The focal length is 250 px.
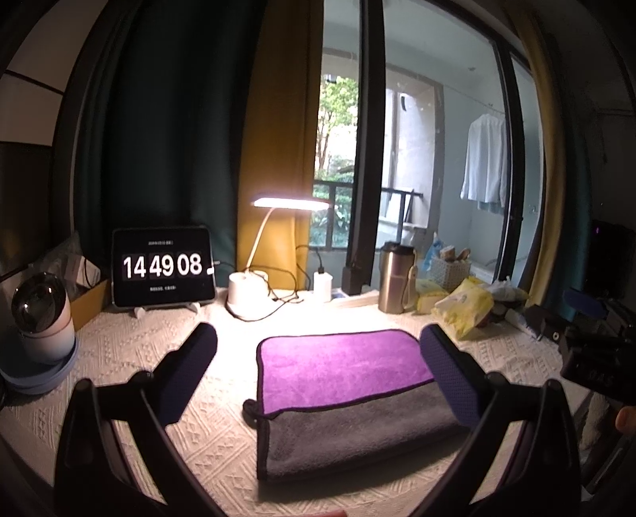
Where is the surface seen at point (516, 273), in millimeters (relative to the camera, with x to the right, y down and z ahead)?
(1168, 94, 1056)

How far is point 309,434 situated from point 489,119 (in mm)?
2287

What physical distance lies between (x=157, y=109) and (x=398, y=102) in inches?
94.84

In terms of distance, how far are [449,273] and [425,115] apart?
2.24 meters

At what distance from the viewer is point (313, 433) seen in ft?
0.73

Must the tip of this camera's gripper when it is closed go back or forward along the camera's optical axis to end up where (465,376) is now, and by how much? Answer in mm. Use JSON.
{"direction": "back", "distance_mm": 63}

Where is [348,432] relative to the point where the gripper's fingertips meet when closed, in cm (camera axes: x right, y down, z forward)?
(3.8, 16.6, 9.5)

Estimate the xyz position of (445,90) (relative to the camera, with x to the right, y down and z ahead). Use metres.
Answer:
(1.392, -1.786, 1.886)

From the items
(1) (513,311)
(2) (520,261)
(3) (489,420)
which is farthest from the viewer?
(2) (520,261)

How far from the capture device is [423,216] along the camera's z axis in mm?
2332

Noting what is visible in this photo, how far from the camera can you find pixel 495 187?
1.44 m

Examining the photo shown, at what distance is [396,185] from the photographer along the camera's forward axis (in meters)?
2.53

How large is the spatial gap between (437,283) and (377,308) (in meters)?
0.21

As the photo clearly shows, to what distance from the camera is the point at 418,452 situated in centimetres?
19.0

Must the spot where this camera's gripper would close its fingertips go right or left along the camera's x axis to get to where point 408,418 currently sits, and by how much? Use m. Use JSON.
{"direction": "right", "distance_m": 0.115}

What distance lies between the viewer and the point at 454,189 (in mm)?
2177

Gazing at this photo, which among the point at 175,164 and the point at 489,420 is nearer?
the point at 489,420

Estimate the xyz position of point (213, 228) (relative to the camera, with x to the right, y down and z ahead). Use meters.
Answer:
(-0.249, -0.071, 0.555)

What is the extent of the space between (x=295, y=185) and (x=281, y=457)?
508mm

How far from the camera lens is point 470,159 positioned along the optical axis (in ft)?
5.45

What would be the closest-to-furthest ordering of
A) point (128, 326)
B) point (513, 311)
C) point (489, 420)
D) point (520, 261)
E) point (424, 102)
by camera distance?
point (489, 420) → point (128, 326) → point (513, 311) → point (520, 261) → point (424, 102)

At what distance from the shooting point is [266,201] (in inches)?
14.55

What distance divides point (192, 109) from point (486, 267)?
2.56m

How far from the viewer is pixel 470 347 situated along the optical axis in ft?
1.29

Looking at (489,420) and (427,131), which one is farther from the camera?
(427,131)

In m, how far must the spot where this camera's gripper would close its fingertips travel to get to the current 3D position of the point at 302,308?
0.44
